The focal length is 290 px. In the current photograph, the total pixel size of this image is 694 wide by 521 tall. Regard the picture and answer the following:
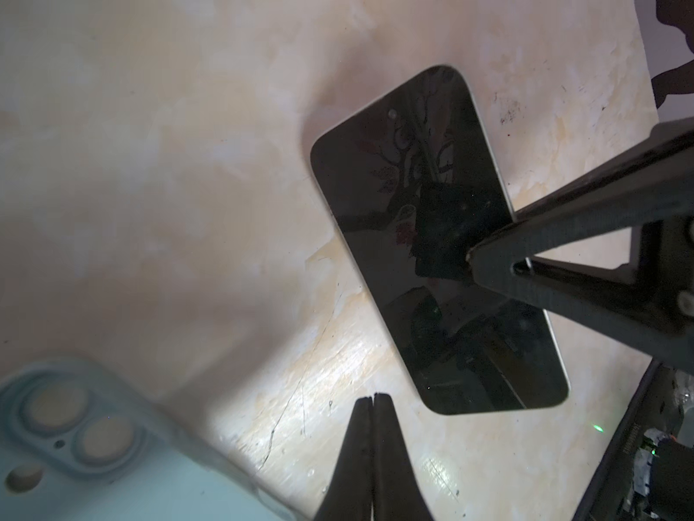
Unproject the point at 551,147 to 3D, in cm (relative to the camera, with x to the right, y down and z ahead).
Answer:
(16.4, -8.4, 21.8)

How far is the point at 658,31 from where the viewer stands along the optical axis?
32.1 centimetres

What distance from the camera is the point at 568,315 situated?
10.3 centimetres

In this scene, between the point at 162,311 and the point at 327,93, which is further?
the point at 327,93

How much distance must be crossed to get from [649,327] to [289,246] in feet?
0.438

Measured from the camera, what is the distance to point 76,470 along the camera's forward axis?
104 millimetres

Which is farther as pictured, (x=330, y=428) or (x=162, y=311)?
(x=330, y=428)

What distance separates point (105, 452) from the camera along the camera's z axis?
10.7cm

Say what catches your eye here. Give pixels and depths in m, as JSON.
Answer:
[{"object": "phone", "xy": [437, 244], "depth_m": 0.125}, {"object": "case", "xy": [85, 460], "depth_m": 0.105}]

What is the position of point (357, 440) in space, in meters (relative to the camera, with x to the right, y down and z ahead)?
(0.003, 0.042, 0.074)

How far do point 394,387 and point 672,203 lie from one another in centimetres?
13.1

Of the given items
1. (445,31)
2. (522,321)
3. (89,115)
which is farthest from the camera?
(445,31)

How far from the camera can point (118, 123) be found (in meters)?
0.105

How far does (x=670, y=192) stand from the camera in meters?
0.074

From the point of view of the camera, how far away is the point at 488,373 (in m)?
0.139

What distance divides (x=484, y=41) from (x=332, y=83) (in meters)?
0.122

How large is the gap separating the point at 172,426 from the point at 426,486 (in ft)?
0.452

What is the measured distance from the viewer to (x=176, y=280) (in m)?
0.114
